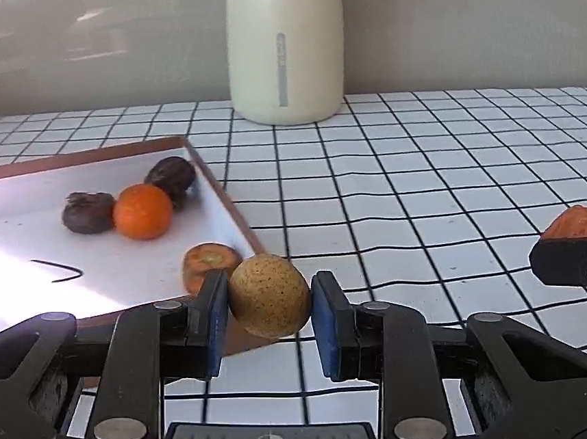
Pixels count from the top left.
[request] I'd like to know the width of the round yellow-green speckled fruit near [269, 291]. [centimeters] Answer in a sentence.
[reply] The round yellow-green speckled fruit near [269, 291] measures 2.5 cm across.
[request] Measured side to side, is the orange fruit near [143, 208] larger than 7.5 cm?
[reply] no
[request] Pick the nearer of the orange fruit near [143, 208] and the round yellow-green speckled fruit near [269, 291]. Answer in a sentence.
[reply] From the camera's viewpoint, the closer of the orange fruit near [143, 208] and the round yellow-green speckled fruit near [269, 291] is the round yellow-green speckled fruit.
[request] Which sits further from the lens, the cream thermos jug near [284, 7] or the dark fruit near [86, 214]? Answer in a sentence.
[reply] Of the dark fruit near [86, 214] and the cream thermos jug near [284, 7], the more remote from the camera is the cream thermos jug.
